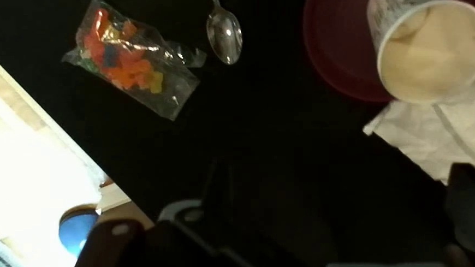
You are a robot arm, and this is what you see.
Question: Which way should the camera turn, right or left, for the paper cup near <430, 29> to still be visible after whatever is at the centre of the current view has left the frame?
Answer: right

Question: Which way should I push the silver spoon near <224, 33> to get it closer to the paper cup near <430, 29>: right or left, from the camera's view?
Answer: right

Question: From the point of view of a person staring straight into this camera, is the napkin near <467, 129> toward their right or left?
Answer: left

